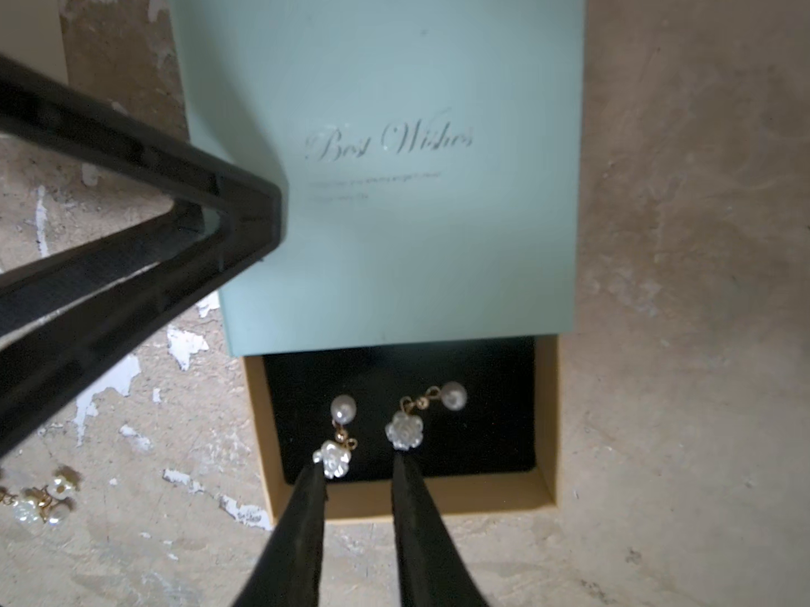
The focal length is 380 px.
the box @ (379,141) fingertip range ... 80 millimetres
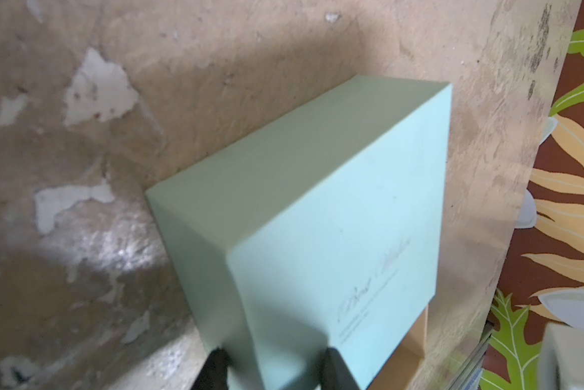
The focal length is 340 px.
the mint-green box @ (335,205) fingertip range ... 49 millimetres
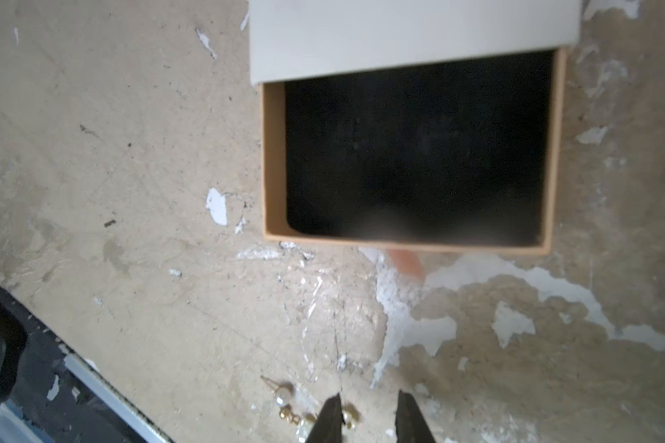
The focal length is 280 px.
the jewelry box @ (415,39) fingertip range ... 107 millimetres
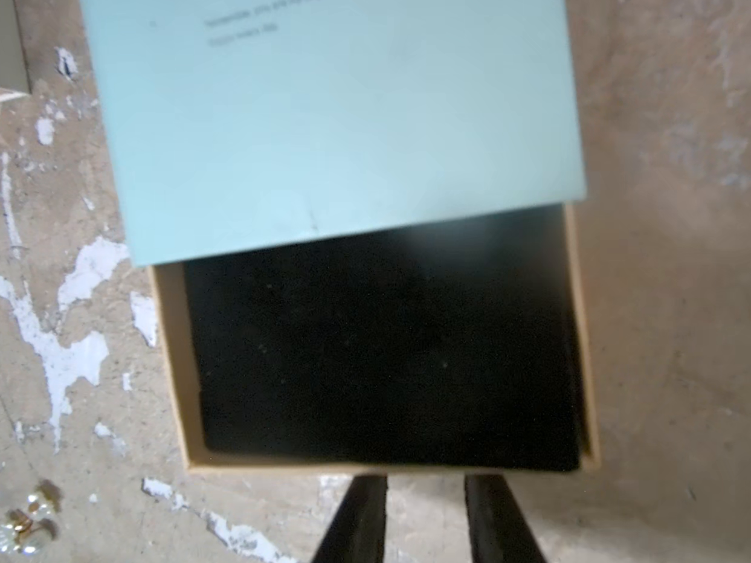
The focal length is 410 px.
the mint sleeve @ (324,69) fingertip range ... 85 millimetres
